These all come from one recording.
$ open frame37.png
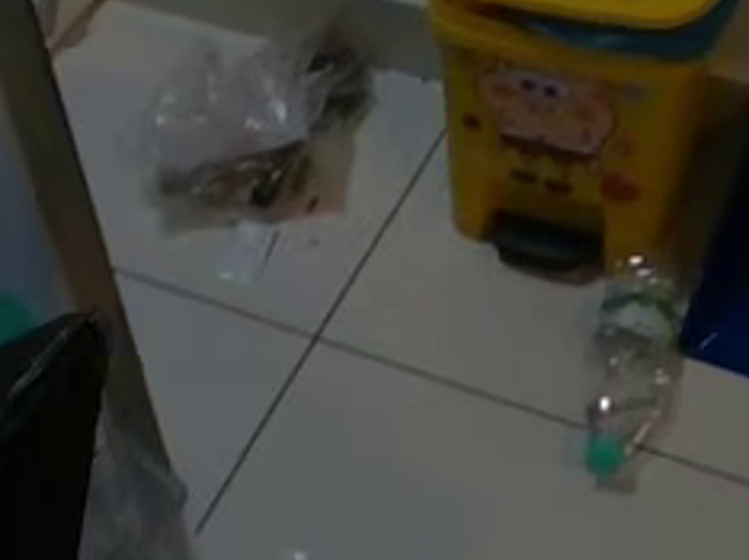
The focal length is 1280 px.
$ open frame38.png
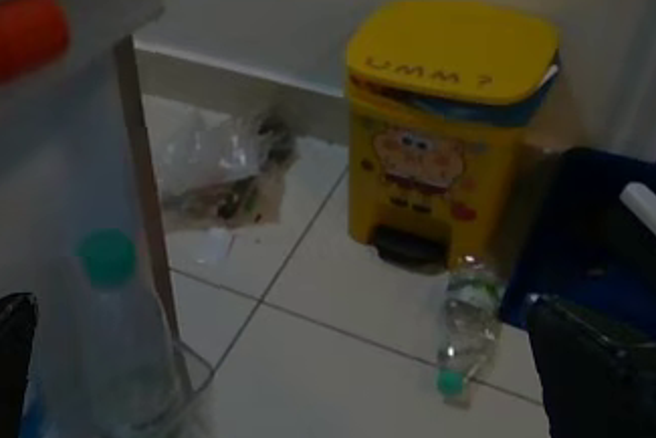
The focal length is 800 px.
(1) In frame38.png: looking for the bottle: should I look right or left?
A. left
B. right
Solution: A.
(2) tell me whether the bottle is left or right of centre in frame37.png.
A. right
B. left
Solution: A.
